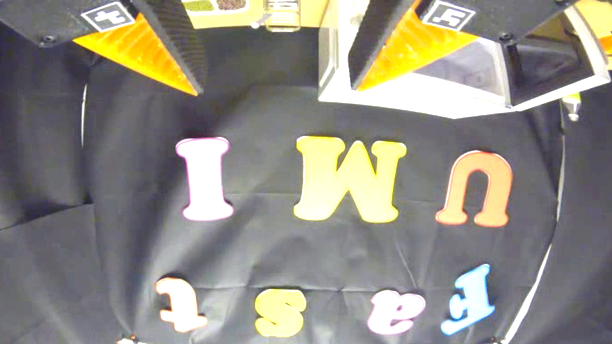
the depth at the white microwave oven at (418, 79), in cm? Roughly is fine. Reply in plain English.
48 cm.

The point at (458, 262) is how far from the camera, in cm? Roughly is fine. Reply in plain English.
About 99 cm.

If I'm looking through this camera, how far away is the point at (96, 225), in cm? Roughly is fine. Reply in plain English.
Maybe 89 cm.

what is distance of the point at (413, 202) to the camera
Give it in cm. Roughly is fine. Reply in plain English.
About 96 cm.

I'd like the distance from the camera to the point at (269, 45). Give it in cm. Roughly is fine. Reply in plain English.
The camera is 88 cm from the point at (269, 45).

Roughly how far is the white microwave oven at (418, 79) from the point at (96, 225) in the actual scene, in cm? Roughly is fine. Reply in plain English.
Somewhere around 116 cm.

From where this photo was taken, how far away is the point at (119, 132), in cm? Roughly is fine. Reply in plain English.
Close to 86 cm.

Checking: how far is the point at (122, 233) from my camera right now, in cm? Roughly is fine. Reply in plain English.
It's roughly 91 cm from the lens.

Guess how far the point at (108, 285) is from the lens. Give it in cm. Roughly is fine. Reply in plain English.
The point at (108, 285) sits about 92 cm away.

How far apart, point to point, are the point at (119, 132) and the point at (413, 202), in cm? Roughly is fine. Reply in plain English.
Approximately 107 cm.

